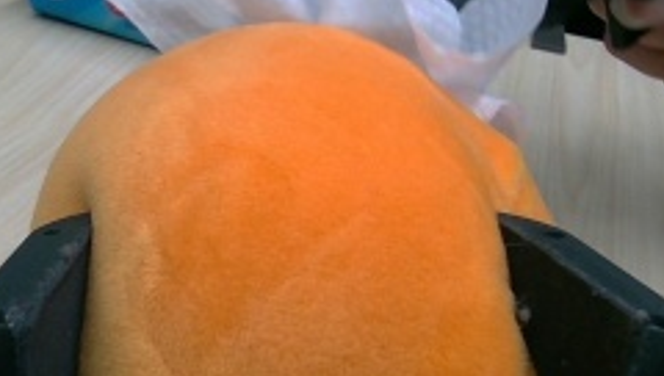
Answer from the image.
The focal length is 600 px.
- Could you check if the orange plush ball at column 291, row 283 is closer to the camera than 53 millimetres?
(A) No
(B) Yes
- A
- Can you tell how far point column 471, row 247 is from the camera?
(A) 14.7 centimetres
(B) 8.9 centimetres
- B
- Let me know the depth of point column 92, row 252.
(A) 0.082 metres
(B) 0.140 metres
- A
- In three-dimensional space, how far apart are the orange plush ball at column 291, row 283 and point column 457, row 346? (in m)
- 0.023 metres.
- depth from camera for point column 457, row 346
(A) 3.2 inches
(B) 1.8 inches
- A
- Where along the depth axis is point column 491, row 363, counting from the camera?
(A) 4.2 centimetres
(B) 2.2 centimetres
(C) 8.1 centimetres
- C
